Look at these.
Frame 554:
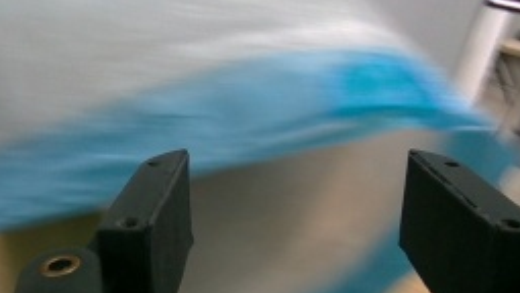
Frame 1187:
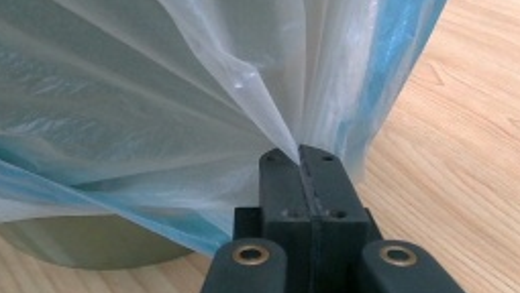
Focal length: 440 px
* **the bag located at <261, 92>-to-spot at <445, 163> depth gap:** 10 centimeters
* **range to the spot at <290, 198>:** 9 centimeters
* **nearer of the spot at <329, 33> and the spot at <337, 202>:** the spot at <337, 202>
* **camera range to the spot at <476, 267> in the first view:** 7 centimeters
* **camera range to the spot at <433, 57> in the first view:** 170 centimeters
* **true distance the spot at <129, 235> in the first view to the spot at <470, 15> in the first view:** 178 centimeters
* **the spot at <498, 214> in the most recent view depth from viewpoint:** 18 centimeters
